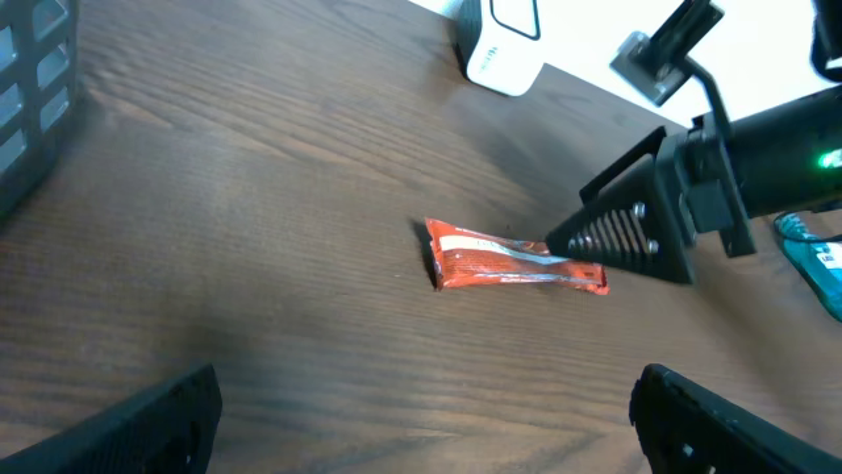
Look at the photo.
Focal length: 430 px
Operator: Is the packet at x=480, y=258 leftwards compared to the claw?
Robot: no
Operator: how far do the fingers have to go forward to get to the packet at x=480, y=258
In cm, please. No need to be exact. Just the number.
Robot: 19
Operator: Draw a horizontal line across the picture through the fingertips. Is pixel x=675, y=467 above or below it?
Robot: below
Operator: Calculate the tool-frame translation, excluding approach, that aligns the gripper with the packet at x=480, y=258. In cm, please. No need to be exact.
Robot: 4 to the right, 7 down
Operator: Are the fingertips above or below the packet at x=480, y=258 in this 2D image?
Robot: below
